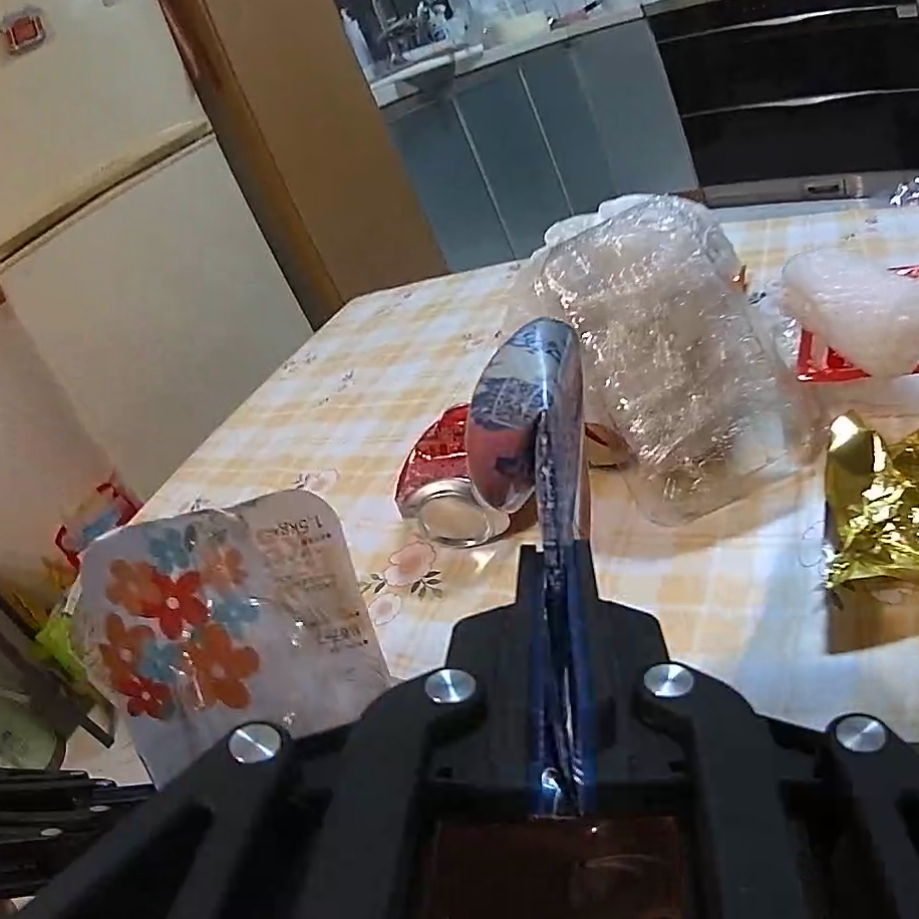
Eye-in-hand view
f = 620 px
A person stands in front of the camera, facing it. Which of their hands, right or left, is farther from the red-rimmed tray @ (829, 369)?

Right.

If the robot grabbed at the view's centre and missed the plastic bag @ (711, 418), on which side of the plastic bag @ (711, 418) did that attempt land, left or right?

Left.

